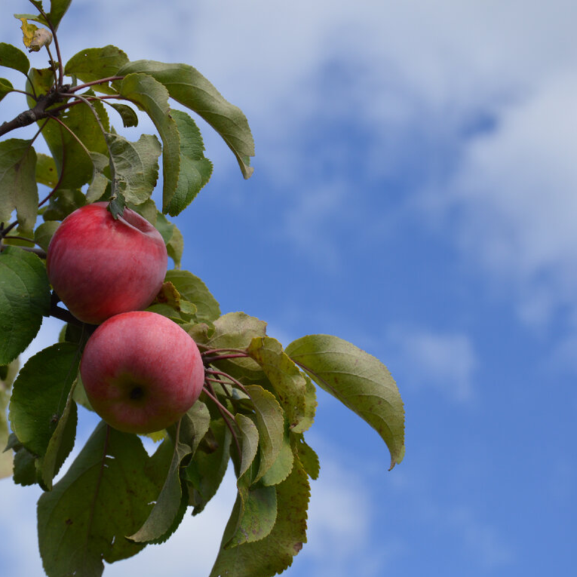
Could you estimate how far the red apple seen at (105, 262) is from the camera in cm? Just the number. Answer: 62.0
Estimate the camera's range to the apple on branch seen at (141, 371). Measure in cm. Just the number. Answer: 59.9
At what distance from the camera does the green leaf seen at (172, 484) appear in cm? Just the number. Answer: 64.3
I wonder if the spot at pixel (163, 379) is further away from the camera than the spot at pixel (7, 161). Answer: No
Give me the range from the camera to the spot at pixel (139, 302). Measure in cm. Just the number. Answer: 64.4
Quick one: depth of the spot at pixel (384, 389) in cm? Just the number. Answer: 65.4
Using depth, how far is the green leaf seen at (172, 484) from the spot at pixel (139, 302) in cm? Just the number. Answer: 10.6
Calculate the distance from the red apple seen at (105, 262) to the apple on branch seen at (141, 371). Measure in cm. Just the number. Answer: 6.6
